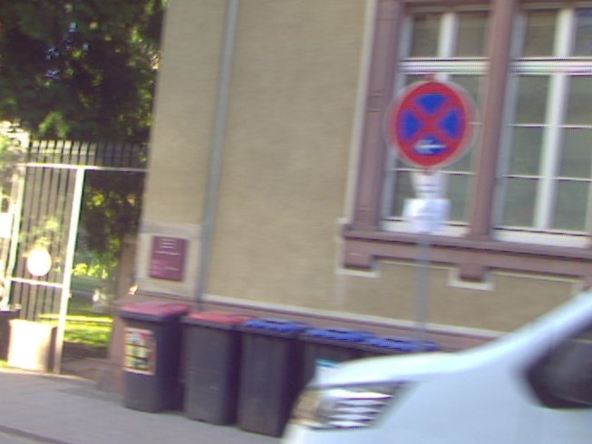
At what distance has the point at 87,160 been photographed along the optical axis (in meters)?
12.7

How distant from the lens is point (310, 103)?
31.1 feet

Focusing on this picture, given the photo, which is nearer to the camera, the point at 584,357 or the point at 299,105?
the point at 584,357

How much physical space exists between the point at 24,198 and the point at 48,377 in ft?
8.64

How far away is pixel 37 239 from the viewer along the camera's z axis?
12.5 metres

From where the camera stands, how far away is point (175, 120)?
1003cm

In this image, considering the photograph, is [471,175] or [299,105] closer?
[471,175]

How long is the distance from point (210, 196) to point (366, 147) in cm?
184

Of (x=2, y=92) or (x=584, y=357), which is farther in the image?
(x=2, y=92)

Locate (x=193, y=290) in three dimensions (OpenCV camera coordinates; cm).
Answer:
(-114, 72, 972)

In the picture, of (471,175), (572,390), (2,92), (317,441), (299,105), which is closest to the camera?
(572,390)

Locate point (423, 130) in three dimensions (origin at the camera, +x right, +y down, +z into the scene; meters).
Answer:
(0.87, -0.61, 6.39)

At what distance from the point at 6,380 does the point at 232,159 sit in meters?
3.66

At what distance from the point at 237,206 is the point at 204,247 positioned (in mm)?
581

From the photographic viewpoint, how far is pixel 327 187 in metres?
9.29

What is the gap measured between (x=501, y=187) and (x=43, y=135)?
6022mm

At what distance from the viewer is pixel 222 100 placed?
9.88 meters

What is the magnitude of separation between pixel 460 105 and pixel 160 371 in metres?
4.20

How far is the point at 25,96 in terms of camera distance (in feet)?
38.2

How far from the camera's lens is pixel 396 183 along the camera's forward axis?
30.7 feet

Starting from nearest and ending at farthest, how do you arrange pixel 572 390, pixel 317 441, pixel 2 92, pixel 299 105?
pixel 572 390
pixel 317 441
pixel 299 105
pixel 2 92

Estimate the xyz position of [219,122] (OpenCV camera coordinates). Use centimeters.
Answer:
(-86, -104, 989)

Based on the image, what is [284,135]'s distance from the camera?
376 inches
